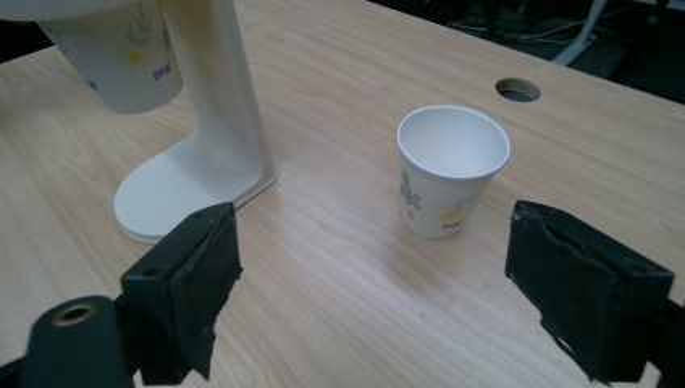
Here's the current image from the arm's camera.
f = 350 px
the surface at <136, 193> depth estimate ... 30.0 centimetres.
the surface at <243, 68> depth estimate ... 23.7 centimetres.
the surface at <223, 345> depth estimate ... 22.7 centimetres.
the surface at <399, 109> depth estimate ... 38.4 centimetres.
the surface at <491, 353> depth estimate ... 22.0 centimetres.
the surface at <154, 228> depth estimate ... 27.7 centimetres.
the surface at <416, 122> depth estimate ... 25.1 centimetres.
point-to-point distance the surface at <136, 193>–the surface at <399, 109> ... 27.0 centimetres.
